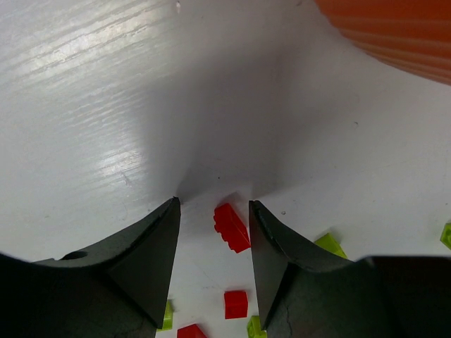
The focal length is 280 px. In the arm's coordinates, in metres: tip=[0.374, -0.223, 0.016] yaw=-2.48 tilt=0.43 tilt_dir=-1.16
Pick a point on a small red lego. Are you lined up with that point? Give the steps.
Small red lego: at (229, 225)
Where the gripper would land: (212, 196)
Error right in the image ~ 0.008 m
Error up in the image ~ -0.011 m
Image right, in the arm's axes = (cos(yaw), sin(yaw)) = (cos(-2.48), sin(-2.48)) = (-0.789, -0.614)
Image up, in the arm's axes = (-sin(yaw), cos(yaw)) = (0.614, -0.789)
Move = error right * image right + error up * image up = 0.008 * (-0.789, -0.614) + (-0.011) * (0.614, -0.789) = (-0.013, 0.004) m
Goal = tip + move = (0.374, -0.223) + (-0.013, 0.004) = (0.361, -0.219) m
Distance to move = sqrt((-0.013)**2 + 0.004**2) = 0.014 m
Lined up (within 0.02 m)? 0.014 < 0.02, so yes
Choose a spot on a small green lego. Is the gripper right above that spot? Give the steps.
Small green lego: at (326, 242)
Where the gripper would land: (212, 196)
Error right in the image ~ 0.072 m
Error up in the image ~ -0.037 m
Image right, in the arm's axes = (cos(yaw), sin(yaw)) = (cos(-2.48), sin(-2.48)) = (-0.789, -0.614)
Image up, in the arm's axes = (-sin(yaw), cos(yaw)) = (0.614, -0.789)
Move = error right * image right + error up * image up = 0.072 * (-0.789, -0.614) + (-0.037) * (0.614, -0.789) = (-0.080, -0.015) m
Goal = tip + move = (0.374, -0.223) + (-0.080, -0.015) = (0.294, -0.238) m
Distance to move = sqrt((-0.080)**2 + (-0.015)**2) = 0.081 m
Lined up (within 0.02 m)? 0.081 >= 0.02, so no
